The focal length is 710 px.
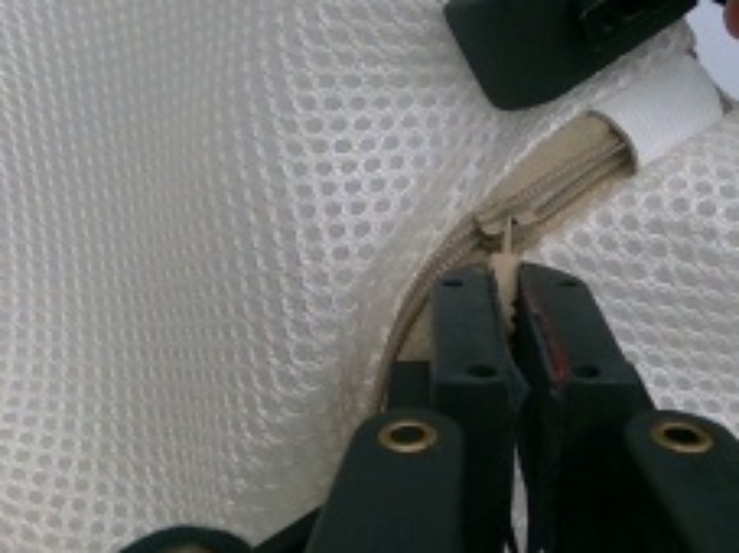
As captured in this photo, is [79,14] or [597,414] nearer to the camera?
[597,414]

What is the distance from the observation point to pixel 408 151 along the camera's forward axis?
5.79 inches

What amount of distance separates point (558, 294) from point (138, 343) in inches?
4.32

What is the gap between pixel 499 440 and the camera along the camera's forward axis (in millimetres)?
78

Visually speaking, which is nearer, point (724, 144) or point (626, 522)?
point (626, 522)

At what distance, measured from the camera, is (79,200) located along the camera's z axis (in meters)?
0.187

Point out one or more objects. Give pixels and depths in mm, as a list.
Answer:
- tan zipper [564,170]: 139 mm

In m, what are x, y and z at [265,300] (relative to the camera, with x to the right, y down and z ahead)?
(-0.022, 0.005, 0.153)

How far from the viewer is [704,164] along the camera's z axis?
13.7cm

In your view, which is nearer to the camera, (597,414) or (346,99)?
(597,414)

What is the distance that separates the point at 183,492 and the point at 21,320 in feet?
0.218

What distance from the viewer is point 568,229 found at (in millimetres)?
132

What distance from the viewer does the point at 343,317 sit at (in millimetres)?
141

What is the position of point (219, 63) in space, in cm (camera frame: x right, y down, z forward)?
(-3.3, -4.8, 16.3)

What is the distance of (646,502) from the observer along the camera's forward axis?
6.2 centimetres

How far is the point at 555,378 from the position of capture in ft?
0.259

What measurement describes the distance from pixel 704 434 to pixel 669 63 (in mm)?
101

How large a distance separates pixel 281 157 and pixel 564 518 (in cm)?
10.0
